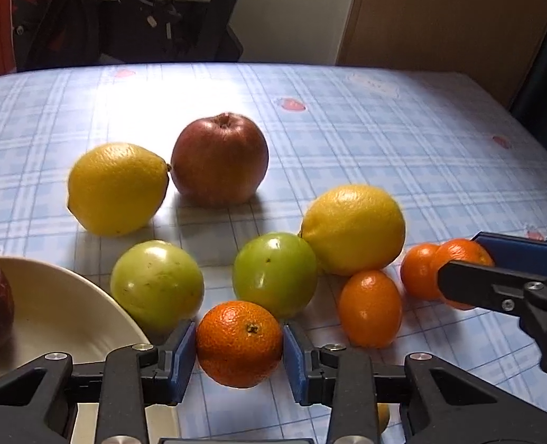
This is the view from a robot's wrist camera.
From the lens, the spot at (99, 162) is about 20 centimetres away.
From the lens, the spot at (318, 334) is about 22 centimetres away.
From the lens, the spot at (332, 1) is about 107 centimetres away.
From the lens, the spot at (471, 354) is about 22 centimetres away.
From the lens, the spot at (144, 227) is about 24 centimetres away.
